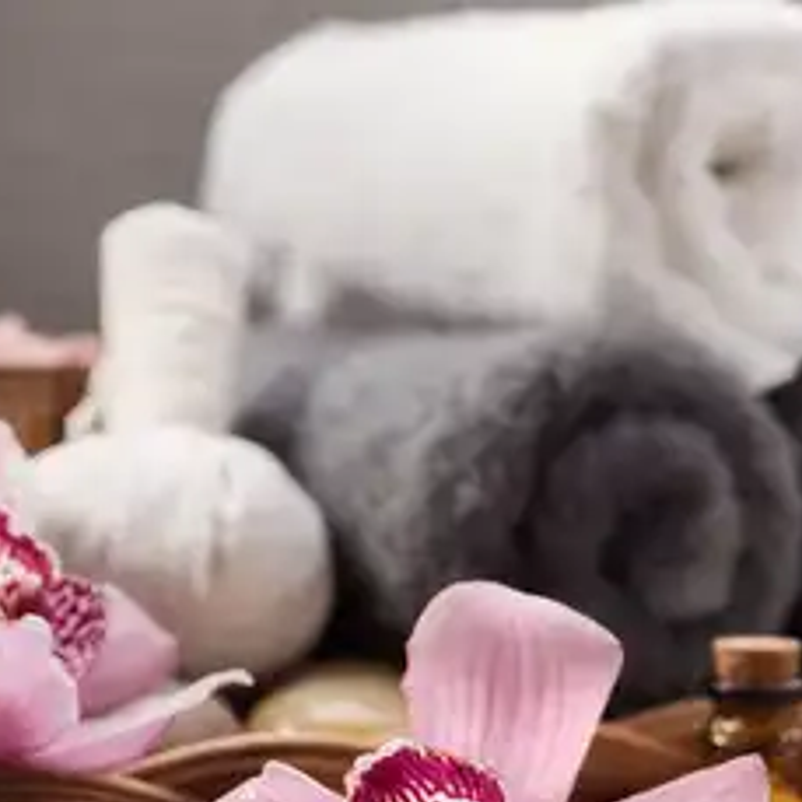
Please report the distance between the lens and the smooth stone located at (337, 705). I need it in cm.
94.1 cm.
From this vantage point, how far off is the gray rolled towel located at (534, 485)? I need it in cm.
95.8 cm.
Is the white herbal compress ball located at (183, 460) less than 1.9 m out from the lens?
Yes.
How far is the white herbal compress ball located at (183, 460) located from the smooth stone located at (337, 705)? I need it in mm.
72 mm.
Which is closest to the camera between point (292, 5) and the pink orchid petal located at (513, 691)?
The pink orchid petal located at (513, 691).
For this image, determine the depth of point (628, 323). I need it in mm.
979 mm.
